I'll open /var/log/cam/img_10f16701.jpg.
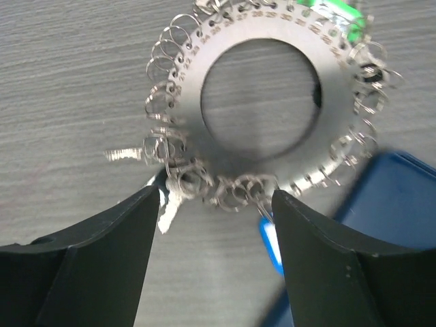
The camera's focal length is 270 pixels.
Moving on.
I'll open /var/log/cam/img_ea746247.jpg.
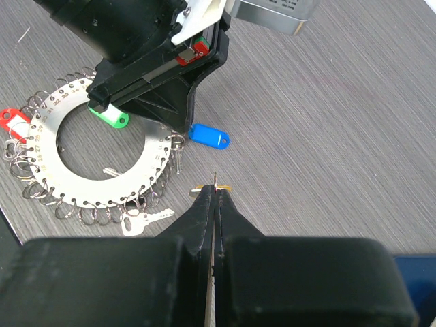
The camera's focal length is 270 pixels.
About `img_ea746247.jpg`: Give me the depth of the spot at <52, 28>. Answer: 302 mm
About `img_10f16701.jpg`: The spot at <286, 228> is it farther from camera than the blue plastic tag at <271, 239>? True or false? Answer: false
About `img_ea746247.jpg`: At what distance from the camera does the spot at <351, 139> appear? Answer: 352 mm
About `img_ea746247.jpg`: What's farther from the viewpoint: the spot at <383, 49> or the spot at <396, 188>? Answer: the spot at <383, 49>
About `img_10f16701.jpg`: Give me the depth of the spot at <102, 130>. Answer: 208 mm
